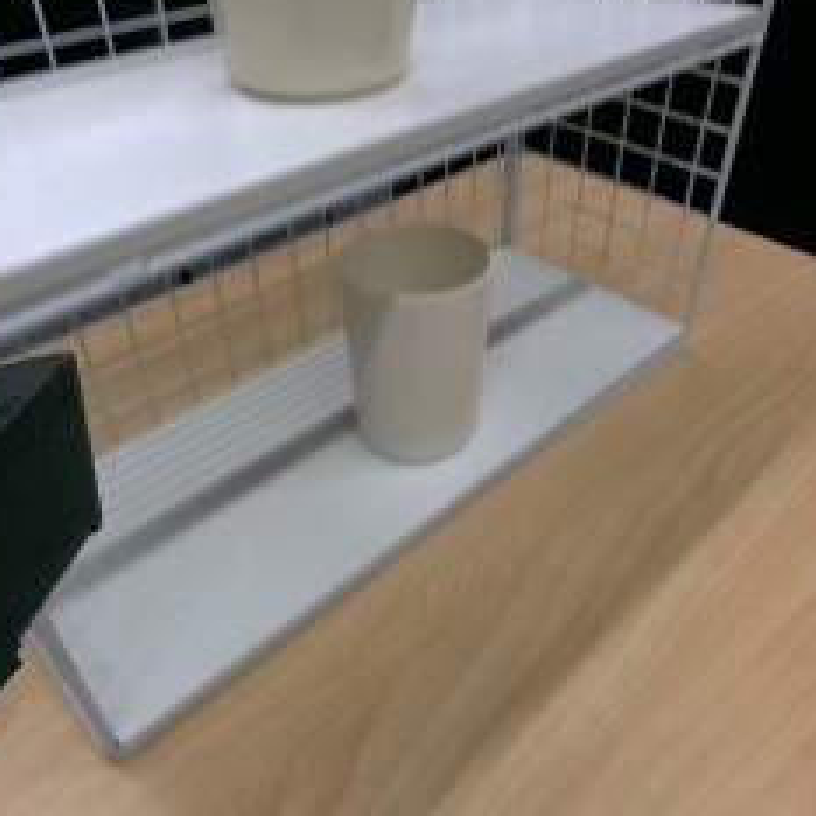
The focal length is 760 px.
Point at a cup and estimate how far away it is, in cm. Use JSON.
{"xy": [418, 334], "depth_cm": 33.6}
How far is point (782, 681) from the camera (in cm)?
31.5
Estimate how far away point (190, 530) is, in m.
0.36
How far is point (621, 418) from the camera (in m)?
0.44
